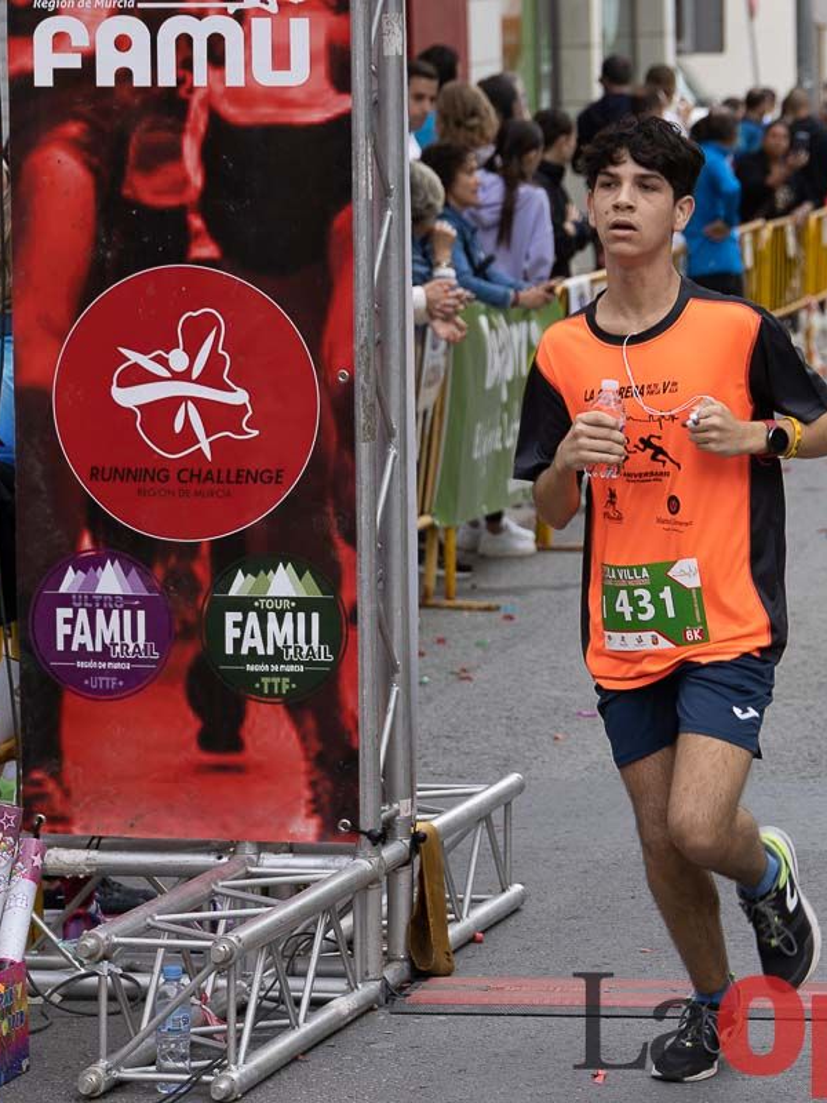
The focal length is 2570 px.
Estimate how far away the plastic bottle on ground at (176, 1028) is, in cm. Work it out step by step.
Endpoints: (175, 963), (171, 1093)
Real span ≈ 29.7 cm
Span in the image = √((175 - 171)² + (1093 - 963)²) = 130 px
Distance from the camera = focal length · real span / span in the image = 2570 · 29.7 / 130 = 587.1 cm
